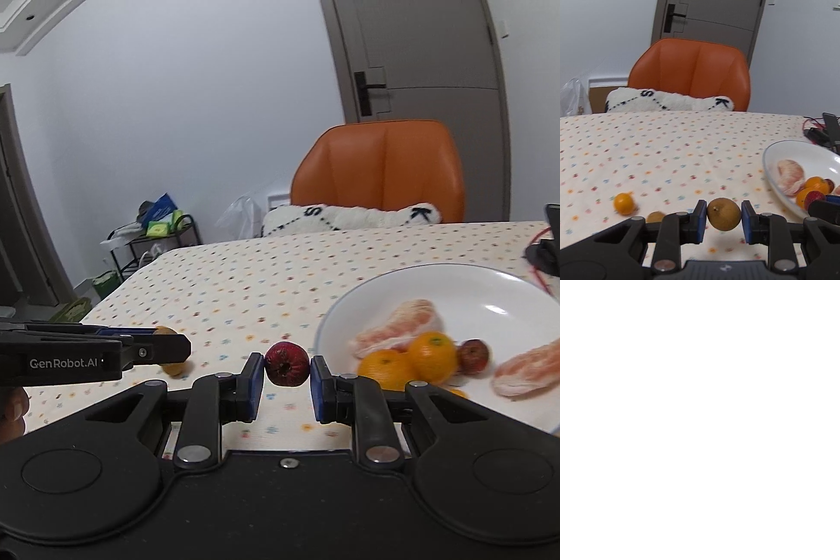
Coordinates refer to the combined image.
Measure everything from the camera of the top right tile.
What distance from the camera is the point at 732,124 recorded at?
1.523ft

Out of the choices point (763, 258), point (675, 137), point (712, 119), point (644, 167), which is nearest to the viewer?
point (763, 258)

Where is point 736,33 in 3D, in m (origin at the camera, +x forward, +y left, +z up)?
(1.565, -0.282, 0.914)

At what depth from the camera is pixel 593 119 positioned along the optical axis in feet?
1.33

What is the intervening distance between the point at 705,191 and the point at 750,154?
0.13m

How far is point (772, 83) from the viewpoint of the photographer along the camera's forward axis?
57.52 inches

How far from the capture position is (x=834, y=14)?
32.88 inches

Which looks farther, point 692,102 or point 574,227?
point 692,102

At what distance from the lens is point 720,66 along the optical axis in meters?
0.76

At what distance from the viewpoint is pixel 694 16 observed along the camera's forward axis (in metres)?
1.41

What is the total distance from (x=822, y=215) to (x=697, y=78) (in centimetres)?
73.5

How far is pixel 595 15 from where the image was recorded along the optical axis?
1.19m

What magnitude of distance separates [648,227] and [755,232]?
0.06m

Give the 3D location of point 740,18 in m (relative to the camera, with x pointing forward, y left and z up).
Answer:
(1.502, -0.308, 1.033)

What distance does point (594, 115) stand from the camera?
1.388ft

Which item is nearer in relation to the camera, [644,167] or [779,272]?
[779,272]

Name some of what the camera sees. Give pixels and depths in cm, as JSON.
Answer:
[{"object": "fluffy cushion", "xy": [673, 102], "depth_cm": 71.7}]

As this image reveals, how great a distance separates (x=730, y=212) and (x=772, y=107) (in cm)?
147.3
